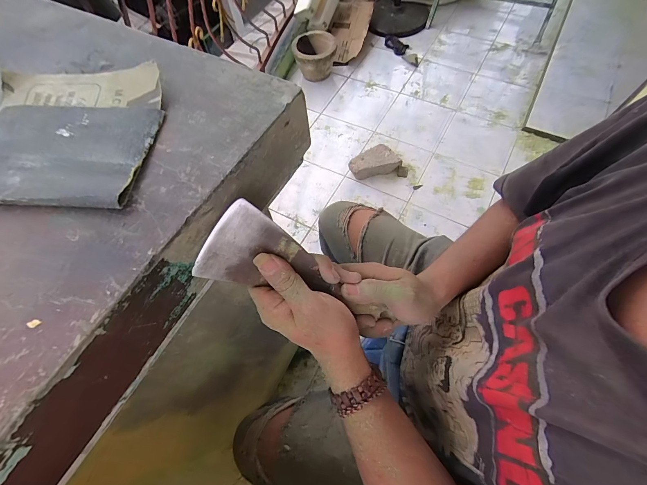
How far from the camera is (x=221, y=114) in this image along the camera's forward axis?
0.237 m

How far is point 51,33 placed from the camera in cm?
29.3

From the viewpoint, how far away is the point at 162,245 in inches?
7.48

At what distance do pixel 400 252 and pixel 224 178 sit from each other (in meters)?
0.400

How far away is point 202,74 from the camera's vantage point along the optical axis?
25.9 cm

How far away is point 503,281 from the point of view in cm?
26.3

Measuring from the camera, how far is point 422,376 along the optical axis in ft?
1.116

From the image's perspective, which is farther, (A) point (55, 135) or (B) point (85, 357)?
(A) point (55, 135)

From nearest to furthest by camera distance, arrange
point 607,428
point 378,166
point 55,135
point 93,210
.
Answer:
point 607,428
point 93,210
point 55,135
point 378,166

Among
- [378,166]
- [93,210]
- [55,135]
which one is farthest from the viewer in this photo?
[378,166]

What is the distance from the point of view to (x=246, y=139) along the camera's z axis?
0.225m

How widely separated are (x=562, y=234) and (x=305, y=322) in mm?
206

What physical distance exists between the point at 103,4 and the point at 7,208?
657mm

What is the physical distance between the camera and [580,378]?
0.176m

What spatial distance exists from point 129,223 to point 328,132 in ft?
4.448

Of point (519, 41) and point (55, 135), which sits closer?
point (55, 135)

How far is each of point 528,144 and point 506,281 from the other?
4.870ft

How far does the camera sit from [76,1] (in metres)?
0.574

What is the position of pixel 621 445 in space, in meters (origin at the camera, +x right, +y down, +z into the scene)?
(0.147, 0.100, 0.148)

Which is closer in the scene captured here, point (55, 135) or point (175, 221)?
point (175, 221)

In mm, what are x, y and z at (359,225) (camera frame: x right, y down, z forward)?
(70, -32, 582)

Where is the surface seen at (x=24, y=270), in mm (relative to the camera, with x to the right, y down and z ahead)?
(-185, 18, 186)

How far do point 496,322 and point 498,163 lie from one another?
4.431ft
